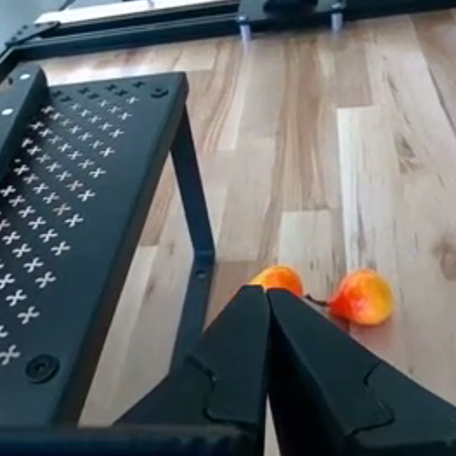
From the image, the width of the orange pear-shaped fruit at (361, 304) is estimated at 3 centimeters.
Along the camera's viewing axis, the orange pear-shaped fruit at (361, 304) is 31 centimeters out.
